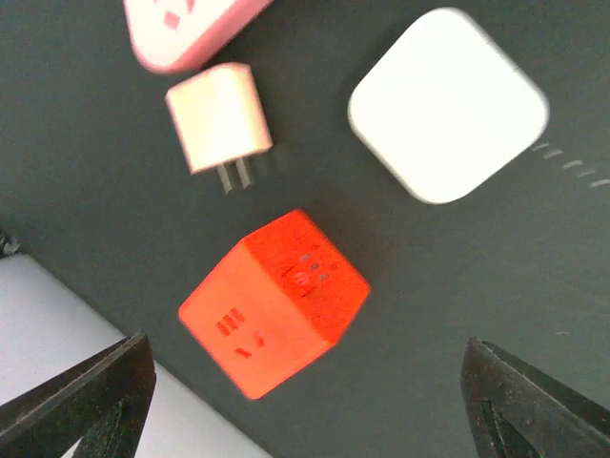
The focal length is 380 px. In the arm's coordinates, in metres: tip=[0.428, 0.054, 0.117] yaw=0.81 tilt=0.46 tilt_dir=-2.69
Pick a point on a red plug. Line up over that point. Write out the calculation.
Red plug: pixel (280, 300)
Going straight down, the gripper lands at: (400, 243)
Offset right in the image ≈ -0.034 m
Offset up in the image ≈ -0.010 m
Image right, in the arm's axes = (cos(yaw), sin(yaw)) = (cos(0.81), sin(0.81)) = (0.689, 0.724)
Image up, in the arm's axes = (-sin(yaw), cos(yaw)) = (-0.724, 0.689)
Move = offset right * image right + offset up * image up = -0.034 * (0.689, 0.724) + (-0.010) * (-0.724, 0.689) = (-0.016, -0.032) m
New position = tip + move = (0.428, 0.054) + (-0.016, -0.032) = (0.412, 0.022) m
Distance to move = sqrt((-0.016)^2 + (-0.032)^2) = 0.036 m
Lined up to begin with (within 0.02 m)? 0.036 >= 0.02, so no
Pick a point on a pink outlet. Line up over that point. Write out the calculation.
Pink outlet: pixel (174, 33)
Going straight down, the gripper lands at: (400, 243)
Offset right in the image ≈ -0.101 m
Offset up in the image ≈ 0.097 m
Image right, in the arm's axes = (cos(yaw), sin(yaw)) = (cos(0.81), sin(0.81)) = (0.689, 0.724)
Image up, in the arm's axes = (-sin(yaw), cos(yaw)) = (-0.724, 0.689)
Move = offset right * image right + offset up * image up = -0.101 * (0.689, 0.724) + 0.097 * (-0.724, 0.689) = (-0.140, -0.006) m
New position = tip + move = (0.428, 0.054) + (-0.140, -0.006) = (0.288, 0.048) m
Distance to move = sqrt((-0.140)^2 + (-0.006)^2) = 0.140 m
Lined up to begin with (within 0.02 m)? 0.140 >= 0.02, so no
